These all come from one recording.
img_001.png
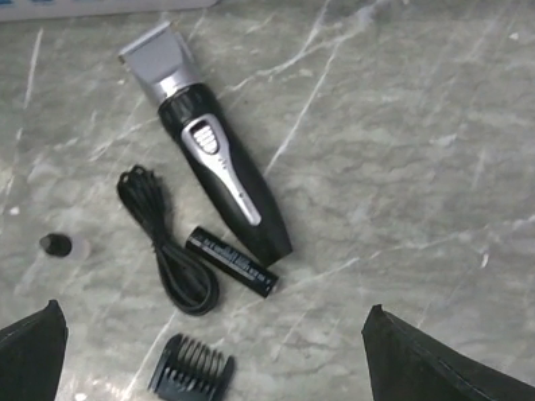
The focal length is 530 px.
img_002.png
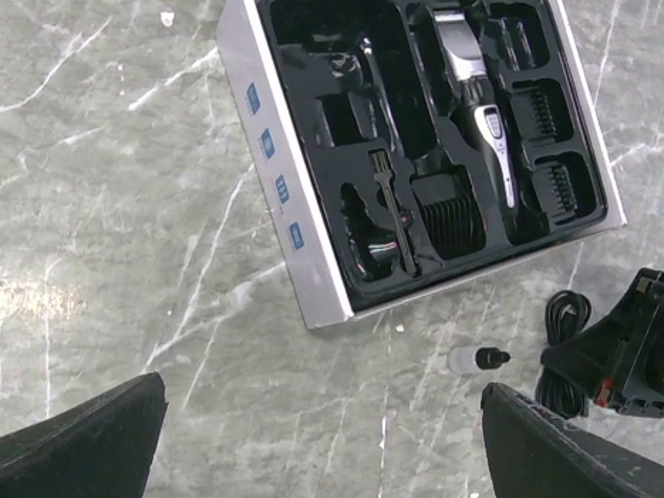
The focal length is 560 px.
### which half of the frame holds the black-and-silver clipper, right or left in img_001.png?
left

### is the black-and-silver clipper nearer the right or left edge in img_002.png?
right

